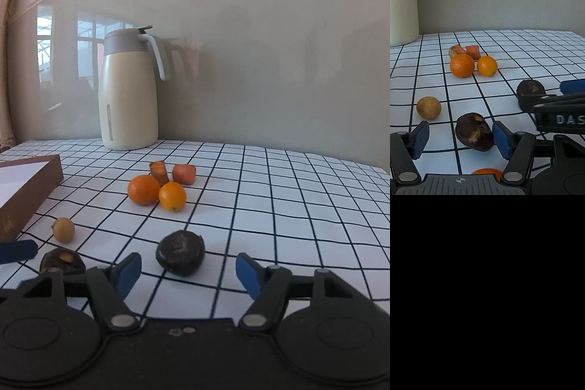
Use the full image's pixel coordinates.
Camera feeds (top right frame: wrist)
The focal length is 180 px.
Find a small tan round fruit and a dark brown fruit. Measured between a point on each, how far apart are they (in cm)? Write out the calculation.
Small tan round fruit: pixel (428, 108), depth ≈ 19.6 cm
Dark brown fruit: pixel (474, 131), depth ≈ 13.6 cm
Gap in the image plane ≈ 4.7 cm
Depth gap = 19.6 − 13.6 = 6.0 cm
Distance = √(gap in the image plane² + depth gap²) = √(4.7² + 6.0²) = 7.6 cm
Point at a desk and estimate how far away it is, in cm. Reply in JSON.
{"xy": [545, 50], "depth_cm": 40.4}
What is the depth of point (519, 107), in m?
0.221
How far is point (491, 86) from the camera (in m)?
0.267
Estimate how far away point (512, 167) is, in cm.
6.7
